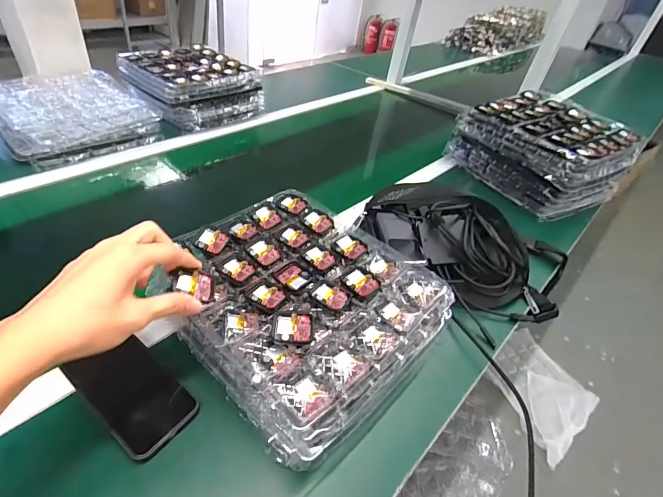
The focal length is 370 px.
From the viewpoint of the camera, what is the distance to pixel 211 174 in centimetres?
103.1

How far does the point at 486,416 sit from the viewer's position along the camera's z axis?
1201 millimetres

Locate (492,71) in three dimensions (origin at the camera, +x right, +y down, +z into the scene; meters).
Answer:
(0.887, -0.990, 2.178)

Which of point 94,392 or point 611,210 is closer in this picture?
point 94,392

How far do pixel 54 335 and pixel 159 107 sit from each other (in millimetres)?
732

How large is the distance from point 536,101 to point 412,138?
0.539 metres

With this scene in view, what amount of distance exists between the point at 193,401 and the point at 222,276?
0.140m

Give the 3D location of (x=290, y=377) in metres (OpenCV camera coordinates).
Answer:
(-0.041, 0.124, 0.356)

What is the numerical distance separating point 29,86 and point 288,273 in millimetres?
831

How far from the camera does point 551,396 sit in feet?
4.317

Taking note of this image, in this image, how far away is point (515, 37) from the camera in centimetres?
222.7

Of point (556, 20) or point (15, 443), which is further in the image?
point (556, 20)

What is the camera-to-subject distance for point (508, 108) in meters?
0.909

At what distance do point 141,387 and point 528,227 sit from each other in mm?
764

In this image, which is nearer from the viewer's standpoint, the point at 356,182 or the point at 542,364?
the point at 542,364

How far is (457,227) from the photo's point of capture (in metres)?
0.604

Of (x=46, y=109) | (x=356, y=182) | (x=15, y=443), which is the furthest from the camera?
(x=356, y=182)

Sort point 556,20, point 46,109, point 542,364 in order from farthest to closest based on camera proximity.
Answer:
point 542,364 → point 556,20 → point 46,109

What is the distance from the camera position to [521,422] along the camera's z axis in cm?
120.1

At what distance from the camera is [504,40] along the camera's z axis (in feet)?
7.156

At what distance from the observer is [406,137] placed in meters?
1.492

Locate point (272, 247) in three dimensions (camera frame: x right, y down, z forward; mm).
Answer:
(-78, -1, 478)

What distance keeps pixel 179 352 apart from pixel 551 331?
1.606 m
